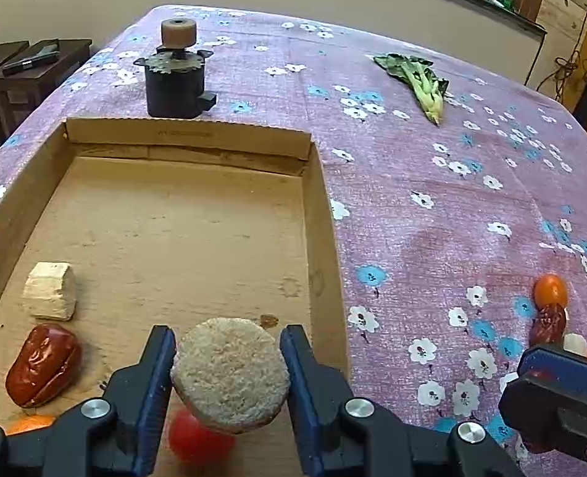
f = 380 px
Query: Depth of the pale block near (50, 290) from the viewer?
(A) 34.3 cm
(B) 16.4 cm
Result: B
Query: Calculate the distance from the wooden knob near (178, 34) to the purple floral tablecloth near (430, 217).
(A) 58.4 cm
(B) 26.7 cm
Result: B
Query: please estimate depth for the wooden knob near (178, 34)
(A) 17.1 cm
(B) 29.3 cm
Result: B
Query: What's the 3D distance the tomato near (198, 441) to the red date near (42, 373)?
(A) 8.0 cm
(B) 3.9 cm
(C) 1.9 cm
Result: A
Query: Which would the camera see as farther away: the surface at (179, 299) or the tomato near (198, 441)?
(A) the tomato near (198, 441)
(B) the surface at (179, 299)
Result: B
